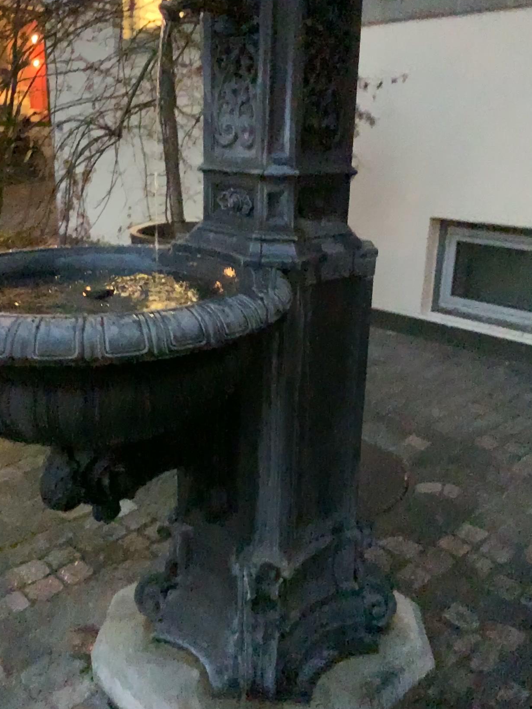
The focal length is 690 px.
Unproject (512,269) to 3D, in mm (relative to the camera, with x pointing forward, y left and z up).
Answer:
(3667, -1309, 452)

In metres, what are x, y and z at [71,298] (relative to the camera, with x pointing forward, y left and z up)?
(1.32, 0.37, 0.11)

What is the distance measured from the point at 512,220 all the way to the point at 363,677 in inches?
105

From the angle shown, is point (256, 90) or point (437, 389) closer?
point (256, 90)

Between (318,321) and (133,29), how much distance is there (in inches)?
68.4

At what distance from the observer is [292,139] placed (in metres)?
1.23

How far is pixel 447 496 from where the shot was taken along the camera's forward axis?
2.40 metres

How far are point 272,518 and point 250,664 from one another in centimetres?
32

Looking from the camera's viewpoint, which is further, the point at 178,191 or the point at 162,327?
the point at 178,191

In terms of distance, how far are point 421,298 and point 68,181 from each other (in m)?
2.23

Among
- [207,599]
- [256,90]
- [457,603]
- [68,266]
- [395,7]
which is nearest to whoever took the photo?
[256,90]

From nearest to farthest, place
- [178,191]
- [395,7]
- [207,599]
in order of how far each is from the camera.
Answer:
[207,599] < [178,191] < [395,7]

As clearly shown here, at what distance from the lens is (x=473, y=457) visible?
8.70ft

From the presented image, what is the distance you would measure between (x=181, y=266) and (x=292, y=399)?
0.34 m

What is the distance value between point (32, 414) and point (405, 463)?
6.16 ft

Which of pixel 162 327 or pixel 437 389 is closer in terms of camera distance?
pixel 162 327

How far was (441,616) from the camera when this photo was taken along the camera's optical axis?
1.84 metres

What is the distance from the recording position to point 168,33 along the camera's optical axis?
2.37 meters

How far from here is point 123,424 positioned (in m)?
1.00

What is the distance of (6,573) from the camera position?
202 cm

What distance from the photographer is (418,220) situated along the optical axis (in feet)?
12.9

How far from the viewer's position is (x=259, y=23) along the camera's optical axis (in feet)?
3.88

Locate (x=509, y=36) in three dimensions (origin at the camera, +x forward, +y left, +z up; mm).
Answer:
(3327, -1178, 1542)
